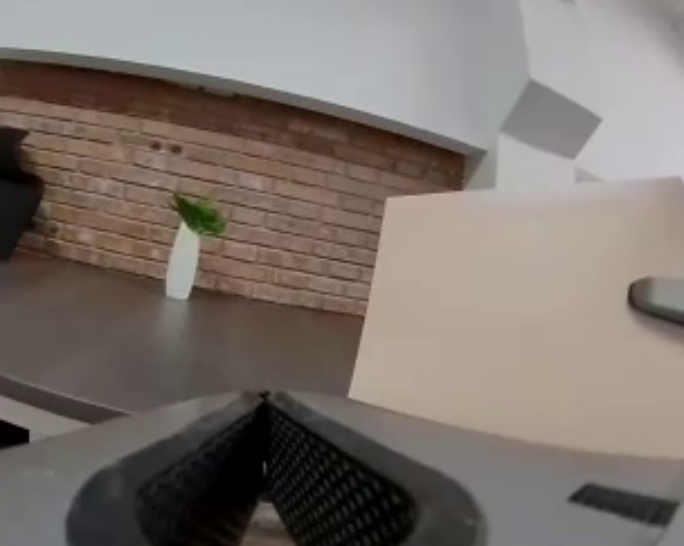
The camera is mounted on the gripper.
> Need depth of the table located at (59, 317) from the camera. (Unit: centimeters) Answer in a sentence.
The table located at (59, 317) has a depth from the camera of 45.5 cm.
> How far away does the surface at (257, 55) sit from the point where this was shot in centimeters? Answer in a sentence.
The depth of the surface at (257, 55) is 94.1 cm.
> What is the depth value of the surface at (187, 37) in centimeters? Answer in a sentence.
The z-distance from the camera to the surface at (187, 37) is 86.1 cm.
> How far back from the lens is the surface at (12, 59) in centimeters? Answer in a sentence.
The distance from the camera to the surface at (12, 59) is 74.6 cm.
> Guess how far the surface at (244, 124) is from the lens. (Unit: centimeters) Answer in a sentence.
The picture puts the surface at (244, 124) at a depth of 107.5 cm.
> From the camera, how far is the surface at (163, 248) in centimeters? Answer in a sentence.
The surface at (163, 248) lies at roughly 102.5 cm from the camera.
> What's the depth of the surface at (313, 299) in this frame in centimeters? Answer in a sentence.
Seen from the camera, the surface at (313, 299) lies at a depth of 120.3 cm.
